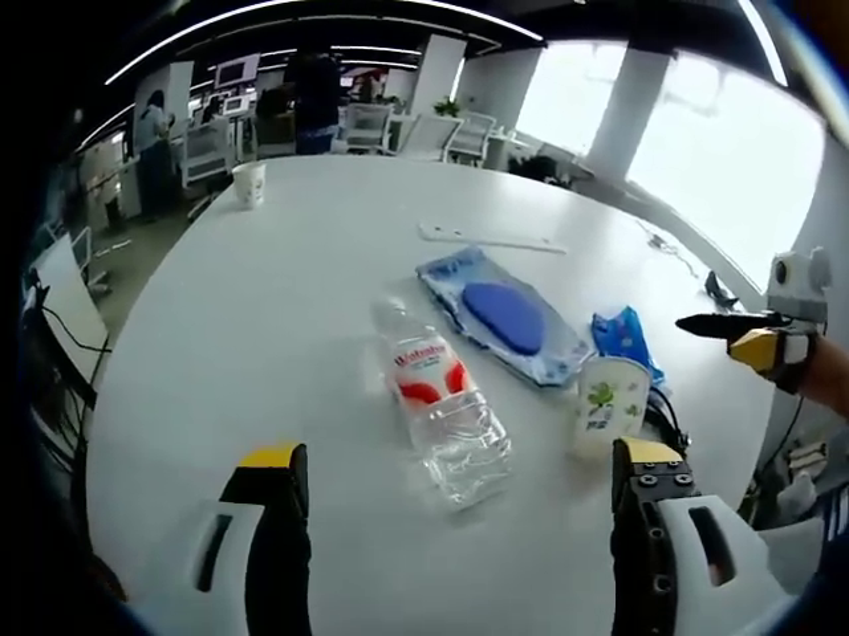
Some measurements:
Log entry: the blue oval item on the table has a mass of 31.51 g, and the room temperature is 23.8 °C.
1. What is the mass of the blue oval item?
Its mass is 31.51 g.
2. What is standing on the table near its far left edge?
It is a white cup.
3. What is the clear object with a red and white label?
It is a plastic bottle.
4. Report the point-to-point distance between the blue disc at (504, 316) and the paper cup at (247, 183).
49.9 centimetres
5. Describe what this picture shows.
A wide-angle view of an office from behind a two-jawed gripper, with several small items spread over a white table and people and chairs in the background.
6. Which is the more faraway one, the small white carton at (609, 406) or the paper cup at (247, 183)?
the paper cup
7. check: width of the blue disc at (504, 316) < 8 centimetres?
no
